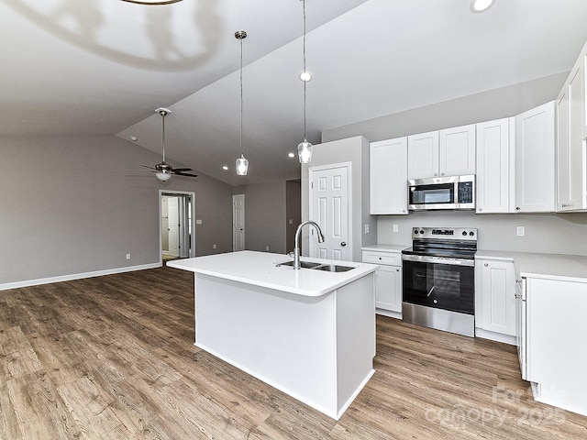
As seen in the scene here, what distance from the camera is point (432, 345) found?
2812mm

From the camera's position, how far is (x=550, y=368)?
1.93 m

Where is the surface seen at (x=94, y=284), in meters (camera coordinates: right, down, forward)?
(-3.90, 1.27, 5.39)

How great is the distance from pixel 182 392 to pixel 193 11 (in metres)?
3.02

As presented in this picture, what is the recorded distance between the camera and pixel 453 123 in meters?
3.47

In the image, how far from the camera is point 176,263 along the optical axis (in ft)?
8.19

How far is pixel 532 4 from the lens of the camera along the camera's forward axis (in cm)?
223

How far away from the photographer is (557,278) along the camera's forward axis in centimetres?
191

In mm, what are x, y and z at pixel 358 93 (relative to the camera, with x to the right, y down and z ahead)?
(858, -1686, 3637)

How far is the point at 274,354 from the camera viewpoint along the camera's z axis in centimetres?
219

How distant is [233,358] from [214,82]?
3.67 meters

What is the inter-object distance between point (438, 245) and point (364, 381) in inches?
84.1

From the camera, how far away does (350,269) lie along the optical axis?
2332 millimetres

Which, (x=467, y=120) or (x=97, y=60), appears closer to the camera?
(x=97, y=60)

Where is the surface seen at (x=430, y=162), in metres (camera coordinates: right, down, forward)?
(1.70, -0.71, 3.40)

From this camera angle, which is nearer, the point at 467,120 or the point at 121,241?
the point at 467,120

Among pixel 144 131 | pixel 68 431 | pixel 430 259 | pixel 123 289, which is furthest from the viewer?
pixel 144 131

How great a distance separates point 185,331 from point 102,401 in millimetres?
1226

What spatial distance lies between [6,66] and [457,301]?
16.6 feet

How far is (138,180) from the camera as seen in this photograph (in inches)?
271

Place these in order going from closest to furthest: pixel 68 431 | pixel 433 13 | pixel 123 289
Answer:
pixel 68 431
pixel 433 13
pixel 123 289

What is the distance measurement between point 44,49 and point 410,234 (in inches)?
174

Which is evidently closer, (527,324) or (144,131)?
(527,324)
